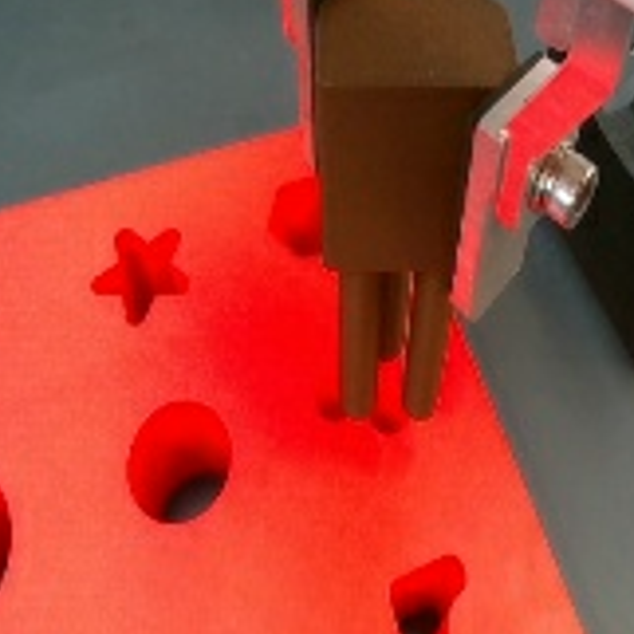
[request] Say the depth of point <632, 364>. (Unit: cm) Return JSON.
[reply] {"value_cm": 28.9}
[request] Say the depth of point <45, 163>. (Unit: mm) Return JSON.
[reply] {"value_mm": 345}
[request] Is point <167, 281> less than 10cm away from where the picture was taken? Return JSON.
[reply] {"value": false}
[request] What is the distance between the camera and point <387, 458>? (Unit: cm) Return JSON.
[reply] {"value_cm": 21.6}
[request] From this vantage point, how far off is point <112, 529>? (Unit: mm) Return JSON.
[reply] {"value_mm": 207}
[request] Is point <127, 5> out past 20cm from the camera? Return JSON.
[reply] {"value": true}
